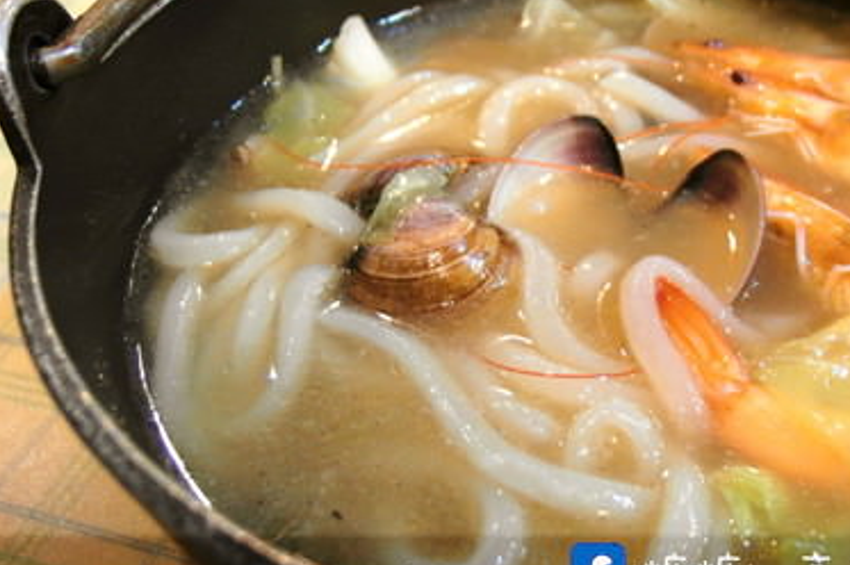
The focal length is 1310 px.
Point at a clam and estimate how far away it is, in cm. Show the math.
Position in the image: (636, 231)
Edge pixels: (502, 169), (759, 235)
Size in pixels = √((759 - 502)² + (235 - 169)²) = 265 px
Real size ≈ 4.5 cm
Depth = focal length · real size / size in pixels = 1310 · 4.5 / 265 = 22.2 cm
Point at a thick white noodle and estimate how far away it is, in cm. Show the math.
Position in the image: (484, 434)
Edge pixels: (327, 308), (623, 520)
Size in pixels = √((623 - 327)² + (520 - 308)²) = 364 px
Real size ≈ 5.2 cm
Depth = focal length · real size / size in pixels = 1310 · 5.2 / 364 = 18.7 cm
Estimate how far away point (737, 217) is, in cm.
21.5
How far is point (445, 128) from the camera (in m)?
0.247
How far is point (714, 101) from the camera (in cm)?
25.4
